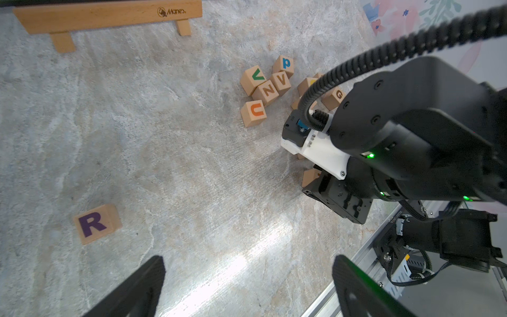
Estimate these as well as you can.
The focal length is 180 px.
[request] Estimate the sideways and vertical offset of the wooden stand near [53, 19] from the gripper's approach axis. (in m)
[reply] left 0.201; up 0.129
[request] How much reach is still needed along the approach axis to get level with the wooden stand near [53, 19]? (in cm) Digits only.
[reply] 16.2
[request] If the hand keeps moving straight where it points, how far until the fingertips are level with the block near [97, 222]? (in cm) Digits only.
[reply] 7.7
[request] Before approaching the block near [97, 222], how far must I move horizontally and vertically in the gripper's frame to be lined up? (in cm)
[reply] left 15.9; down 4.9
